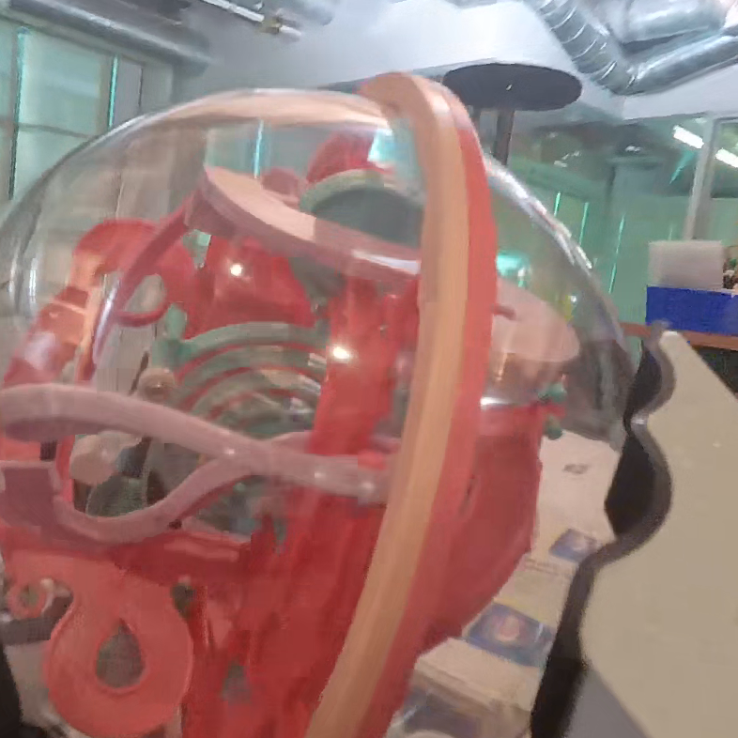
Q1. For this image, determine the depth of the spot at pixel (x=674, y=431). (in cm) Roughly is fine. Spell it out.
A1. Ten centimetres.

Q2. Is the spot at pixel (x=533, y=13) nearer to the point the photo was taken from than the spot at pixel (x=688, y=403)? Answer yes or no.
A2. No.

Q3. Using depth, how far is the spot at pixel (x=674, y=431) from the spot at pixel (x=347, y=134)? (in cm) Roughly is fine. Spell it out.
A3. Seven centimetres.

